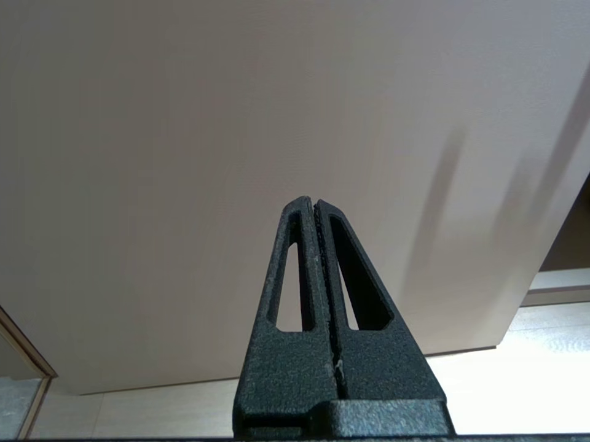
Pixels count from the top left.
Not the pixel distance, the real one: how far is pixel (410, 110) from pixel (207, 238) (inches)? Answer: ~12.9 inches
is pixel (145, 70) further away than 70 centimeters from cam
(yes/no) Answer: No
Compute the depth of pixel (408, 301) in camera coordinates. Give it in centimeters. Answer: ~74.1 centimeters
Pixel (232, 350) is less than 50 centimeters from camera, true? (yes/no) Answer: No
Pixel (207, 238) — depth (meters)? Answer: ~0.583 meters
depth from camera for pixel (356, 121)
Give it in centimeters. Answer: ~50.1 centimeters
